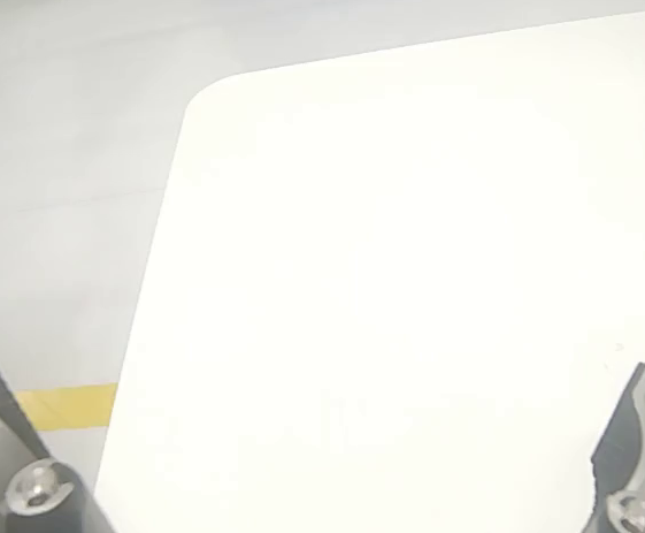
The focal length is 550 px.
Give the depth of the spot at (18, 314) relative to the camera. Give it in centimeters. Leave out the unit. 145.0
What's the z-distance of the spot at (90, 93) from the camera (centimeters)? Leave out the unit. 211.0
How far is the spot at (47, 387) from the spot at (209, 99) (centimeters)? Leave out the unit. 99.3
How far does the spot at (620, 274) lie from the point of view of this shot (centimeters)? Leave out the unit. 33.4
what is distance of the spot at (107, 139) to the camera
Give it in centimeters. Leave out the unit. 189.4
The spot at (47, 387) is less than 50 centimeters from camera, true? no
